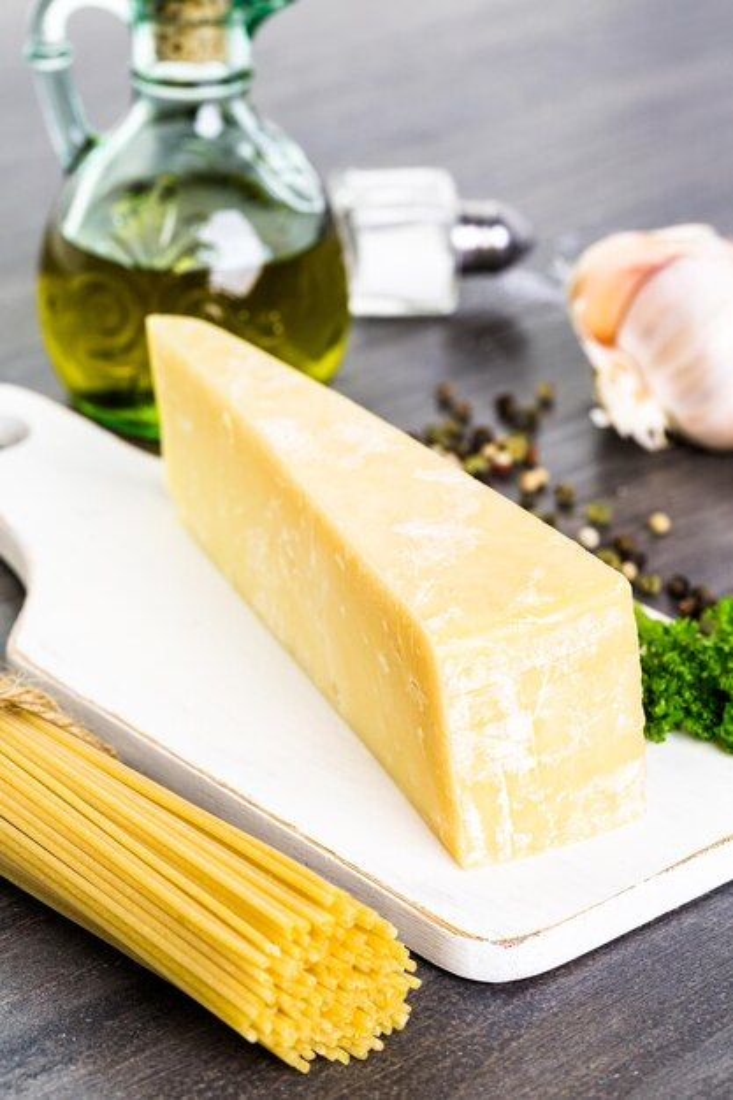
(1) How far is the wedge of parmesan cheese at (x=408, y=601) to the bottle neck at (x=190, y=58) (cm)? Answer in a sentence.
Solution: A straight line from the wedge of parmesan cheese at (x=408, y=601) to the bottle neck at (x=190, y=58) would be 23.1 cm long.
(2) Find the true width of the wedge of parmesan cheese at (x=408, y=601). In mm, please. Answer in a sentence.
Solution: The width of the wedge of parmesan cheese at (x=408, y=601) is 58 mm.
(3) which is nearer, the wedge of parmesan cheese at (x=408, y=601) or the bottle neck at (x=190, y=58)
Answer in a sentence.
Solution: In the depth comparison of the wedge of parmesan cheese at (x=408, y=601) and the bottle neck at (x=190, y=58), the closer one is the wedge of parmesan cheese.
